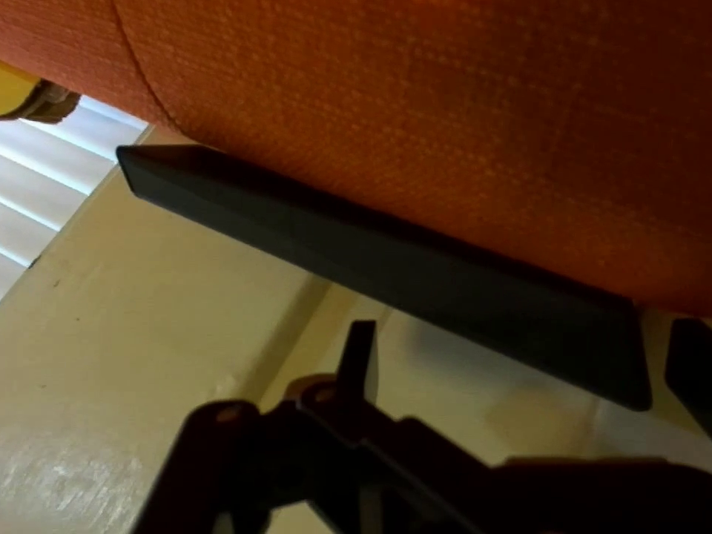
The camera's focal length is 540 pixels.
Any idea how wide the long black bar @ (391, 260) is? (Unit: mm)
25 millimeters.
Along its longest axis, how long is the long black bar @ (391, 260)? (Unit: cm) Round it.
17 centimeters.
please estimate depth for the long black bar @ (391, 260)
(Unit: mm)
157 millimeters.
